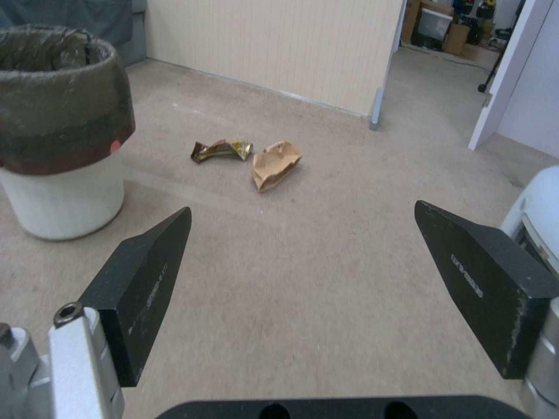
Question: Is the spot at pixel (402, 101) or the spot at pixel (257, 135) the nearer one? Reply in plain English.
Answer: The spot at pixel (257, 135) is closer.

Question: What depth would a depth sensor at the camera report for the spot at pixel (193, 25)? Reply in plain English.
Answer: The depth is 1.47 m.

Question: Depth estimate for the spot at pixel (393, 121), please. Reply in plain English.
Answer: 1.45 m, roughly.

